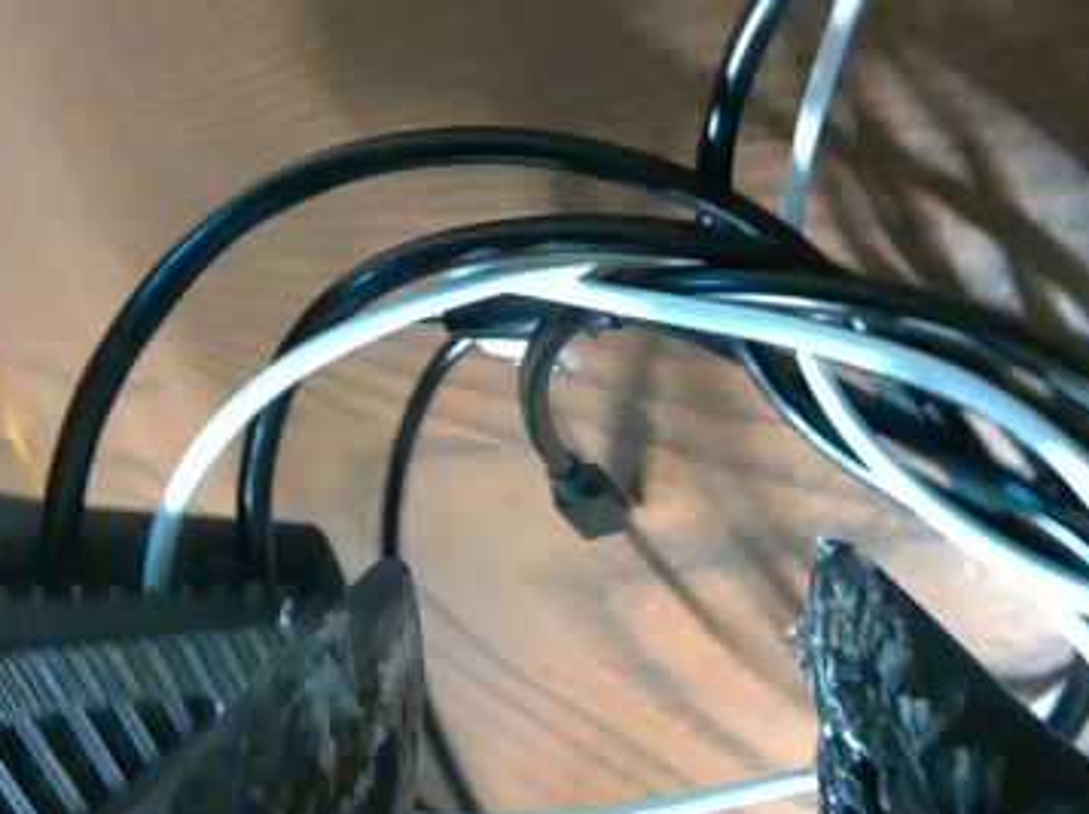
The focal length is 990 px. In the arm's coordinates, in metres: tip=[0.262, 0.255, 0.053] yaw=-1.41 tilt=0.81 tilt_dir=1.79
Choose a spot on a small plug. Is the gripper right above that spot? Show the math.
Small plug: at (587, 498)
Spot straight below the gripper: (863, 461)
Gap right in the image ≈ -0.065 m
Gap up in the image ≈ -0.049 m
Image right, in the arm's axes = (cos(yaw), sin(yaw)) = (cos(-1.41), sin(-1.41)) = (0.160, -0.987)
Image up, in the arm's axes = (-sin(yaw), cos(yaw)) = (0.987, 0.160)
Move = gap right · image right + gap up · image up = -0.065 · (0.160, -0.987) + (-0.049) · (0.987, 0.160) = (-0.059, 0.056) m
Goal = tip + move = (0.262, 0.255) + (-0.059, 0.056) = (0.203, 0.311) m
Distance to move = √((-0.059)² + 0.056²) = 0.081 m
Lined up (within 0.02 m)? 0.081 ≥ 0.02, so no
